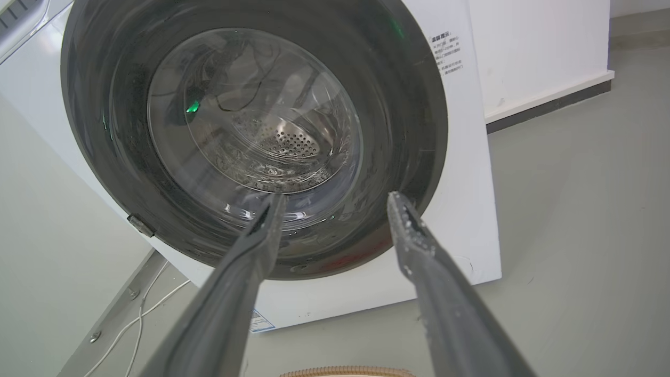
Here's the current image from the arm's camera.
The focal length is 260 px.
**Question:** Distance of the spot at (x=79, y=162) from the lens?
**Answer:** 39.2 cm.

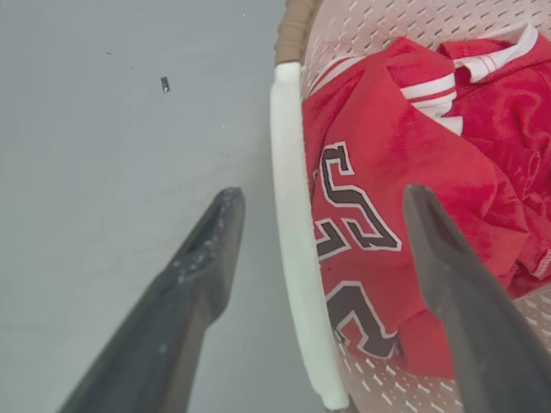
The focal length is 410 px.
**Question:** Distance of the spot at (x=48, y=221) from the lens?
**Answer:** 29.8 cm.

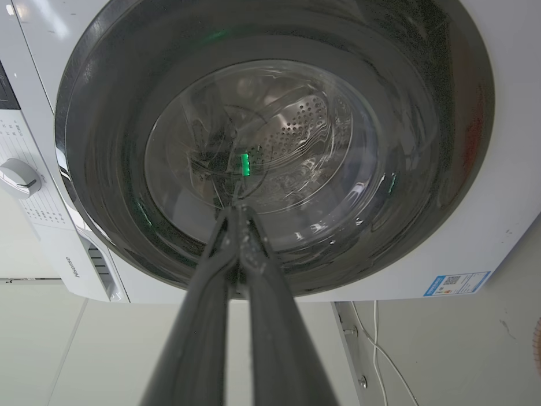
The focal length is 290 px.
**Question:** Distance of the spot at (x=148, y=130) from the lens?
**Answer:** 30.4 cm.

